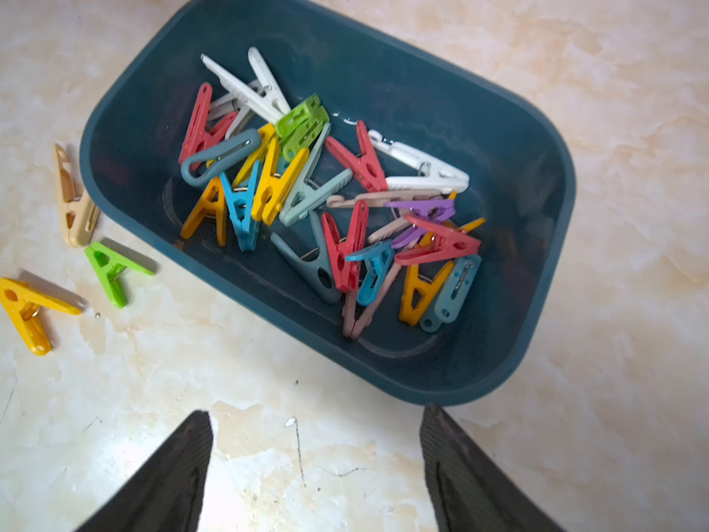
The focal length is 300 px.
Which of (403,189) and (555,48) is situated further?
(555,48)

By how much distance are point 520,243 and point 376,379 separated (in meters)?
0.114

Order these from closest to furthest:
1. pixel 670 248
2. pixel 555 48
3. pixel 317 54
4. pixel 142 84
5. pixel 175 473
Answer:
pixel 175 473, pixel 142 84, pixel 317 54, pixel 670 248, pixel 555 48

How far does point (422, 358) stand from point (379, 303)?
0.040m

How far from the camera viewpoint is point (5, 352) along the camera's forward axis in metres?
0.167

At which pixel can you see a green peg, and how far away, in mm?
(110, 267), 180 mm

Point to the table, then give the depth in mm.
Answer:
[637, 322], 228 mm

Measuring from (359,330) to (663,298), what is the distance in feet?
0.705

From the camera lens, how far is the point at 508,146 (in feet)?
0.636

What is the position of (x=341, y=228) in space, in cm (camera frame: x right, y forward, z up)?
(-1.1, 21.2, 2.5)

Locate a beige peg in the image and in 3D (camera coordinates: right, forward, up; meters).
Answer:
[75, 207], at (-0.193, 0.181, 0.038)

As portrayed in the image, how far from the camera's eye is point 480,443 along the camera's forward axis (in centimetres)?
19.5

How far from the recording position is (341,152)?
0.707ft

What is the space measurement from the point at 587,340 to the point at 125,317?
1.014 ft

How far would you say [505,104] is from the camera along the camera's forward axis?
7.08 inches

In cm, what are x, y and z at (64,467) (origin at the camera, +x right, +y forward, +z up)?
(-17.2, 15.8, -11.2)

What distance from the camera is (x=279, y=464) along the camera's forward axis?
0.176 meters

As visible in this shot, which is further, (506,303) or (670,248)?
(670,248)

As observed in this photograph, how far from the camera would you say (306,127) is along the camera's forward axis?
0.693ft

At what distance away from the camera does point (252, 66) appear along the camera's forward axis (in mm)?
212
